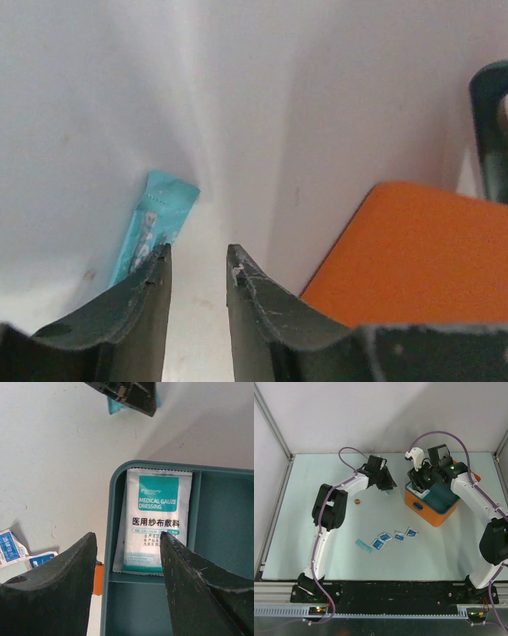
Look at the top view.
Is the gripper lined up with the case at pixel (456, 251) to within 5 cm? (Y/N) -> N
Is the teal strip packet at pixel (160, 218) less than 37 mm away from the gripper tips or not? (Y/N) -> Y
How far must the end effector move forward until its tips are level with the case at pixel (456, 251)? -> 2.1 cm
